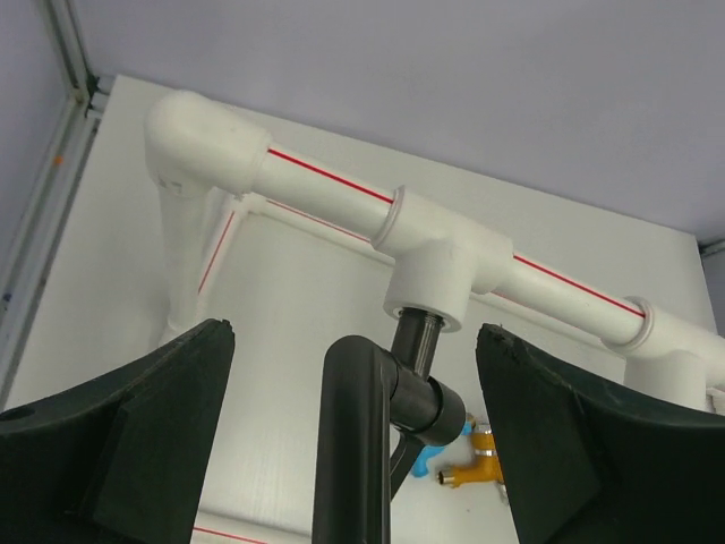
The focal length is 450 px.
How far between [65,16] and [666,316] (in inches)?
25.93

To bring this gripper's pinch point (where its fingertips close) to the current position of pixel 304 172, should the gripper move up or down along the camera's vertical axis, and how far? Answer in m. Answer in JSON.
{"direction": "up", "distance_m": 0.062}

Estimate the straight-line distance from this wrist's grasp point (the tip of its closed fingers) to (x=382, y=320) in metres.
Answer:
0.476

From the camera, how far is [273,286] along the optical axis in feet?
1.919

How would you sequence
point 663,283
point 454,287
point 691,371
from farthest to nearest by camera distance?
point 663,283, point 691,371, point 454,287

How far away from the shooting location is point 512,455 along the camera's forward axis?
11.4 centimetres

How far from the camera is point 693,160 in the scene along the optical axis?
70.8 centimetres

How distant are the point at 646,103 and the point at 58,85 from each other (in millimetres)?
775

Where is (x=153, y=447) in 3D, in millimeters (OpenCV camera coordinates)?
(-44, 36, 92)

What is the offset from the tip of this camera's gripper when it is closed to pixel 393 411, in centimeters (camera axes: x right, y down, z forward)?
(1.5, 3.7, 3.0)

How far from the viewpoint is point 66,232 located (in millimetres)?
522

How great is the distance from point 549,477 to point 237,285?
517 millimetres

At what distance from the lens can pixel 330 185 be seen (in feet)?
0.647

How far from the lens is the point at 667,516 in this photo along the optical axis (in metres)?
0.061

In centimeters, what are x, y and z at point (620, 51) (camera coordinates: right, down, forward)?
(30.9, -26.8, 52.9)

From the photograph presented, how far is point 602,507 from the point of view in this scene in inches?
2.89

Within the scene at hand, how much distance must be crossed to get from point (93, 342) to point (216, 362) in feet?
1.458

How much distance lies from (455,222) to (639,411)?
0.146 m

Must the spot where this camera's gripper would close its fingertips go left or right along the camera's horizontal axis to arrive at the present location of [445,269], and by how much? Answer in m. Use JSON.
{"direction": "right", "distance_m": 0.041}

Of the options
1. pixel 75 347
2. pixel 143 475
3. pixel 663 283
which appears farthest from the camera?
pixel 663 283

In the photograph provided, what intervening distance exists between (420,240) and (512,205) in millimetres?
632

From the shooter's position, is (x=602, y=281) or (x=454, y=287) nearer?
(x=454, y=287)

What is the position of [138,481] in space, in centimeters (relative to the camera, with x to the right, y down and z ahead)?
(-4.4, 4.0, 8.6)

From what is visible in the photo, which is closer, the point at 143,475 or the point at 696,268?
the point at 143,475

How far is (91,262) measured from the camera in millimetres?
519

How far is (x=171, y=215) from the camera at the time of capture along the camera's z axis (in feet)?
0.824

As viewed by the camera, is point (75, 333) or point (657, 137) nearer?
point (75, 333)
